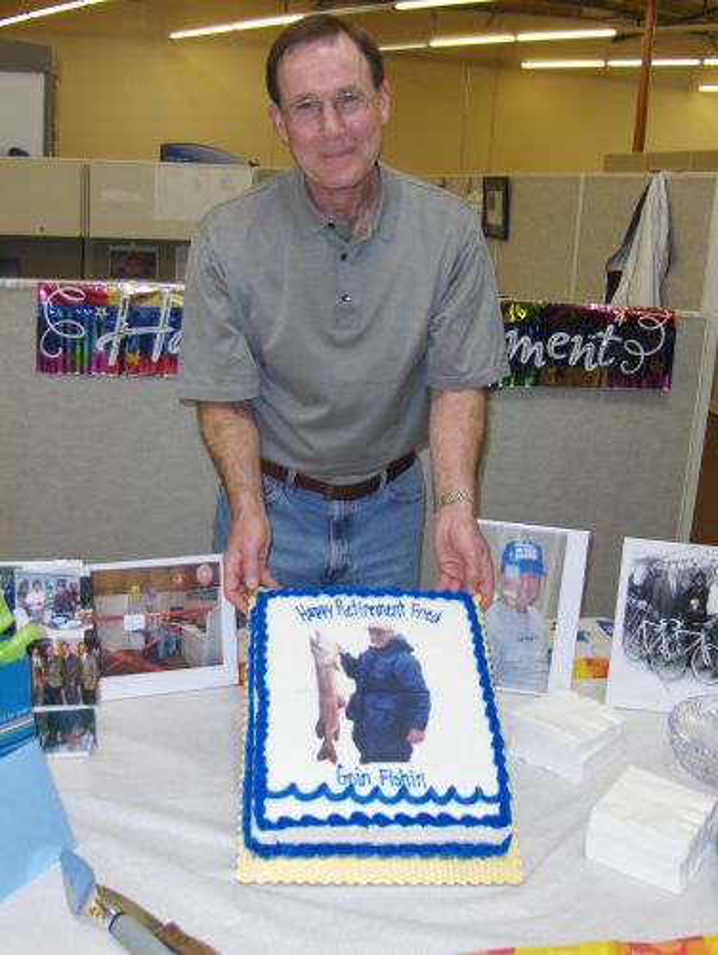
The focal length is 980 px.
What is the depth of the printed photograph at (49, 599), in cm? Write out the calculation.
Edges: (15, 599), (91, 599)
Actual size ~ 8.0 cm
Apparent size = 91 - 15 = 76 px
Distance = focal length * actual size / apparent size = 980 * 8.0 / 76 = 103.2 cm
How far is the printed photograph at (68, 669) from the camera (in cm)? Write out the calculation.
Edges: (64, 636), (64, 706)
Actual size ~ 7.1 cm
Apparent size = 706 - 636 = 70 px
Distance = focal length * actual size / apparent size = 980 * 7.1 / 70 = 99.4 cm
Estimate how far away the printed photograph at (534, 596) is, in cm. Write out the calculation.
Edges: (535, 525), (518, 691)
Actual size ~ 19.2 cm
Apparent size = sqrt((535 - 518)**2 + (691 - 525)**2) = 167 px
Distance = focal length * actual size / apparent size = 980 * 19.2 / 167 = 112.7 cm
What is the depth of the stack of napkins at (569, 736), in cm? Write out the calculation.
Edges: (502, 723), (624, 723)
Actual size ~ 12.3 cm
Apparent size = 624 - 502 = 122 px
Distance = focal length * actual size / apparent size = 980 * 12.3 / 122 = 98.8 cm
